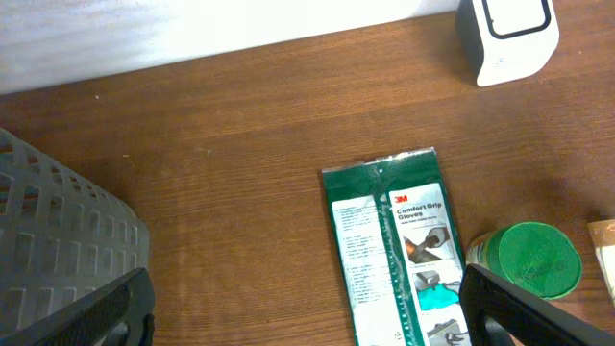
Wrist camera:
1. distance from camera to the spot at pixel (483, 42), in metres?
0.374
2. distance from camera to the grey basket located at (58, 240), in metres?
0.239
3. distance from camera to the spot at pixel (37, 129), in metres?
0.486
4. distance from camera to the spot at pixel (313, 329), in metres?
0.346
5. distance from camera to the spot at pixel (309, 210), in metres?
0.393
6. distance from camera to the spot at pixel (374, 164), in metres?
0.393
